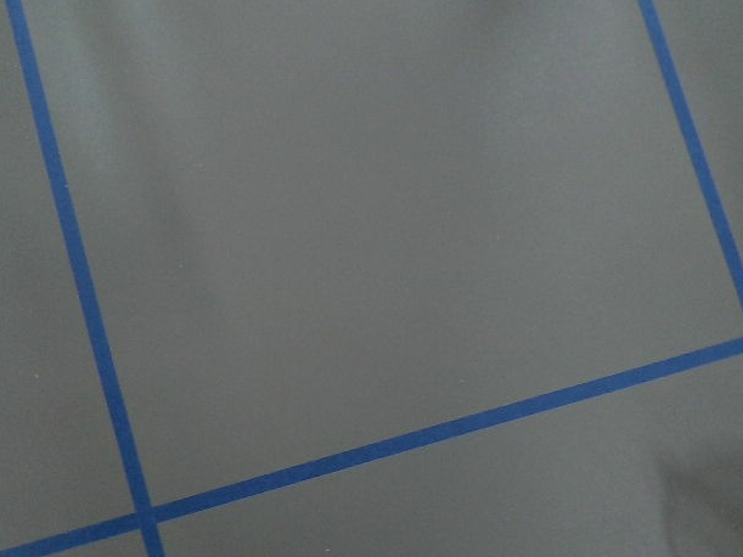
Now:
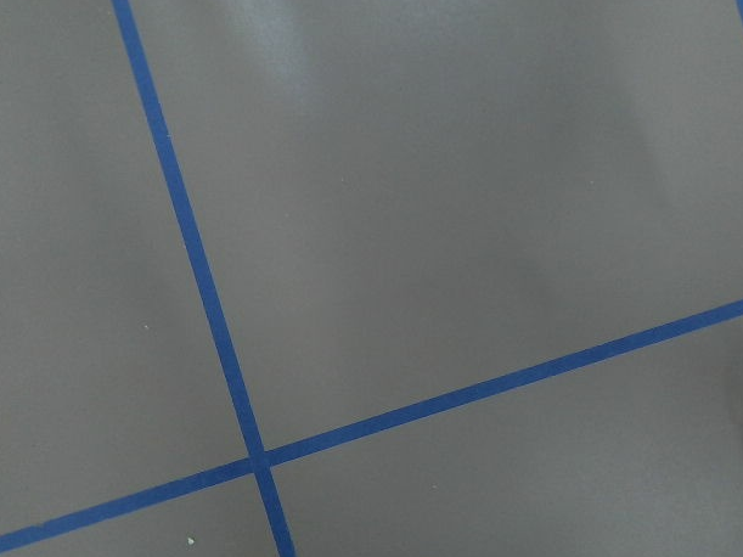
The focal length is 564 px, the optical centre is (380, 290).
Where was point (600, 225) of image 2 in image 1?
[507, 280]
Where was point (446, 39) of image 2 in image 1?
[351, 89]
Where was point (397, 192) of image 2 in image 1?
[295, 244]
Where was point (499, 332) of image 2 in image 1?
[398, 390]
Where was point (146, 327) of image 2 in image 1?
[36, 377]
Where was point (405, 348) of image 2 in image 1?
[299, 404]
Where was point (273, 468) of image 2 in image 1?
[159, 525]
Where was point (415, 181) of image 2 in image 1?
[315, 233]
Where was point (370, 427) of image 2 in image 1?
[260, 486]
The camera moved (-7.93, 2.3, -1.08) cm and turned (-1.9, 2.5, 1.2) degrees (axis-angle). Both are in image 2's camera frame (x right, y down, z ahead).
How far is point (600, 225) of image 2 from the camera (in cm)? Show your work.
Match in image 1: (507, 280)
Lens distortion: small
Corrected for the turn = (507, 280) rotated by (1.9, -2.5, -1.2) degrees = (481, 259)
Disparity in x = 481 - 600 = -119 px
Pixels from centre = 481 - 380 = 101 px
Depth = (focal length * move right - pixels from centre * move ahead) / disparity = (564 * (-7.93) - 101 * (-1.08)) / (-119) = (-4472.52 - (-109.08)) / (-119) = -4363.44 / (-119) = 36.7 cm
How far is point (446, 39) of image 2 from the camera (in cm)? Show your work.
Match in image 1: (351, 89)
Lens distortion: small
Corrected for the turn = (351, 89) rotated by (1.9, -2.5, -1.2) degrees = (321, 68)
Disparity in x = 321 - 446 = -125 px
Pixels from centre = 321 - 380 = -59 px
Depth = (focal length * move right - pixels from centre * move ahead) / disparity = (564 * (-7.93) - (-59) * (-1.08)) / (-125) = (-4472.52 - 63.72) / (-125) = -4536.24 / (-125) = 36.3 cm
